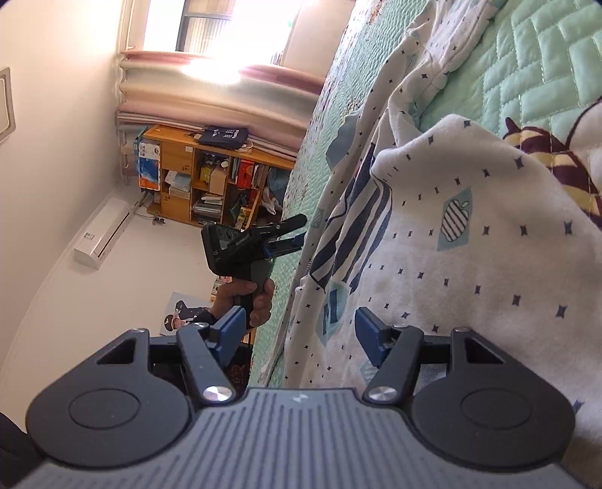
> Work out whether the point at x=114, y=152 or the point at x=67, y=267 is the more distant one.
point at x=114, y=152
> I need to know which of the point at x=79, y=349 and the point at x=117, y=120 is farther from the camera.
point at x=117, y=120
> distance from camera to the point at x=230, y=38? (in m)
2.41
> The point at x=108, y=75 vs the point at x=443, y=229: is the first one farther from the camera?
Yes
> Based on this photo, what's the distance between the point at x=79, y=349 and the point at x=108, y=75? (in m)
2.51
